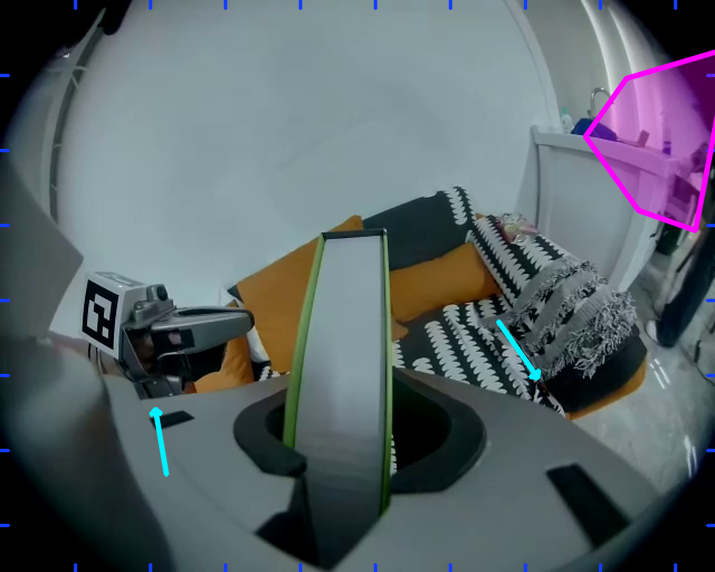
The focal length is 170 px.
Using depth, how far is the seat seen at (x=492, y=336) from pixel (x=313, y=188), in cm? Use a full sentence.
A straight line from the seat seen at (x=492, y=336) to pixel (x=313, y=188) would be 65.5 cm long.
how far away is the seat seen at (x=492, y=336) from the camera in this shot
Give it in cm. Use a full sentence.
In this image, the depth of the seat seen at (x=492, y=336) is roughly 32.6 cm.
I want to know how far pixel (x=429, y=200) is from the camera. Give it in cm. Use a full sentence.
The camera sees pixel (x=429, y=200) at a depth of 48.4 cm.
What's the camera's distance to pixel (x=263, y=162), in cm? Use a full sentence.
The range from the camera to pixel (x=263, y=162) is 42.9 cm.
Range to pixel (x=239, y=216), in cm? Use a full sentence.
The range from the camera to pixel (x=239, y=216) is 52.7 cm.
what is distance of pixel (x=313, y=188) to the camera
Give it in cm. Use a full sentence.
Looking through the camera, pixel (x=313, y=188) is about 49.4 cm away.
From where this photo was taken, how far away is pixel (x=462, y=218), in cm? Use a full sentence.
The photo places pixel (x=462, y=218) at a depth of 47.2 cm.
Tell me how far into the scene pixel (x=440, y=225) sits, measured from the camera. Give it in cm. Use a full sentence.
Pixel (x=440, y=225) is at a depth of 48.8 cm.
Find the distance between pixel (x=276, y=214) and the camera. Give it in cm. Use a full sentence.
Pixel (x=276, y=214) has a depth from the camera of 53.7 cm.
